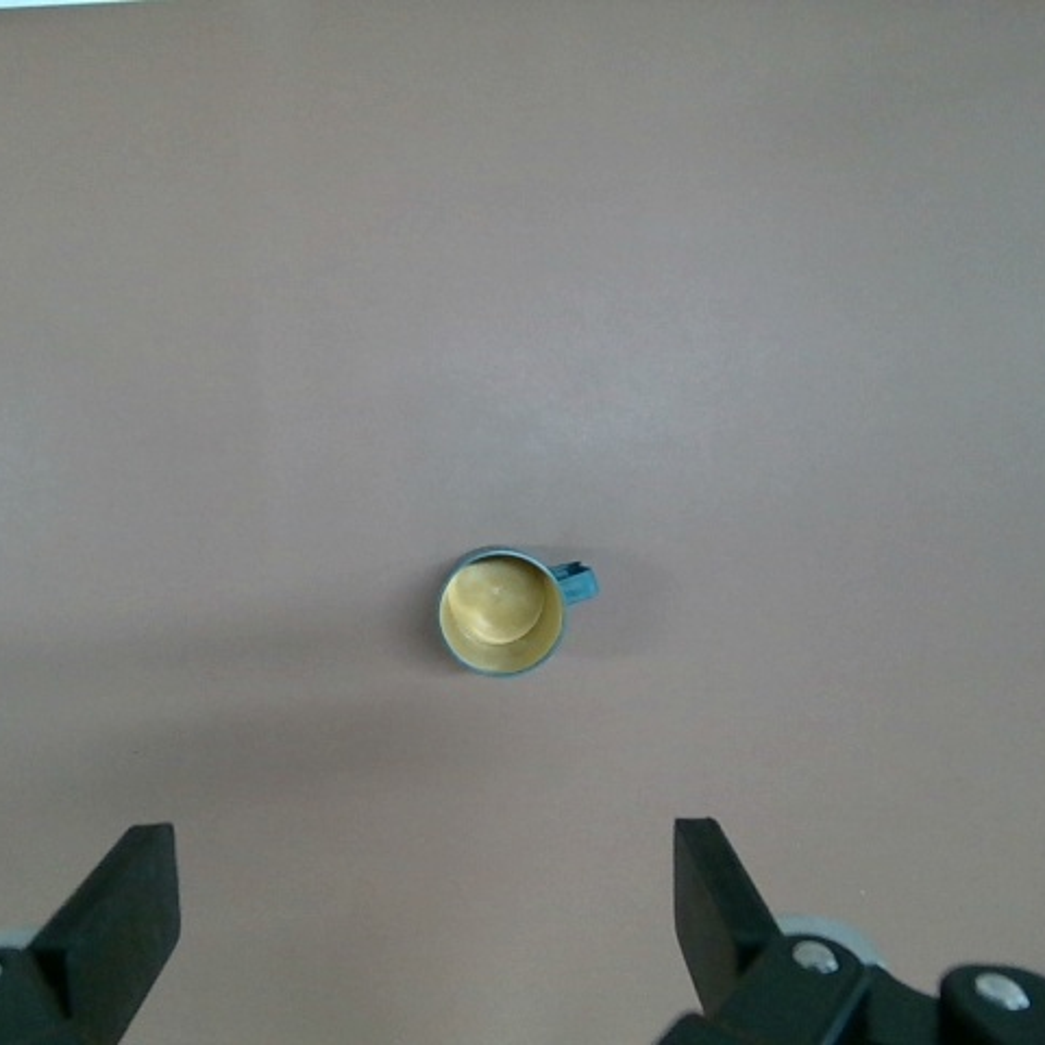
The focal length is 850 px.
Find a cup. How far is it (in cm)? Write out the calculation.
Pixel: (503, 599)
Opposite edges: (439, 598), (563, 625)
Apparent size = sqrt((563 - 439)^2 + (625 - 598)^2) = 127 px
True size ≈ 9.1 cm
Distance from the camera = focal length * true size / apparent size = 850 * 9.1 / 127 = 60.9 cm
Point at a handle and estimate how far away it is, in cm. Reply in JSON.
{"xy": [575, 578], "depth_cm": 59.8}
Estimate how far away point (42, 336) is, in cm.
61.6
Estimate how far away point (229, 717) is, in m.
0.629
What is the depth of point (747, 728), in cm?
63.5
